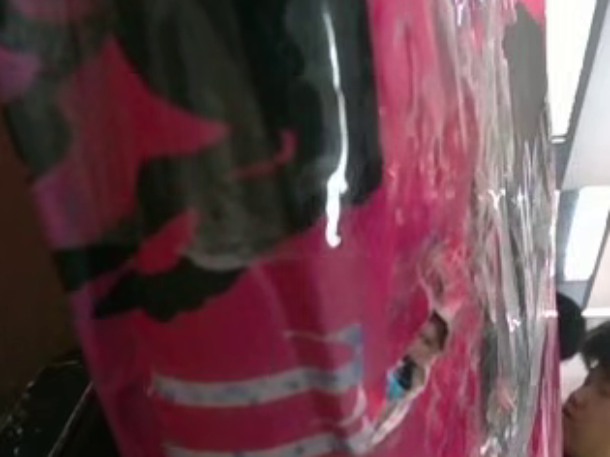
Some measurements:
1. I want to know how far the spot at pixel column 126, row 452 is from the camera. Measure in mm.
Close to 58 millimetres.
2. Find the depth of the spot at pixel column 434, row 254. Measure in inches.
It's roughly 2.6 inches from the lens.
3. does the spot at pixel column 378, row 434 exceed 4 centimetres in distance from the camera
yes
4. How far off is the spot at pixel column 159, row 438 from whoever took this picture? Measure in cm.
5.6 centimetres, roughly.
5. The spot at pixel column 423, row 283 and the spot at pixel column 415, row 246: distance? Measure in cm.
0.3 centimetres
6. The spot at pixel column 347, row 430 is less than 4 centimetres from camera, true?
no
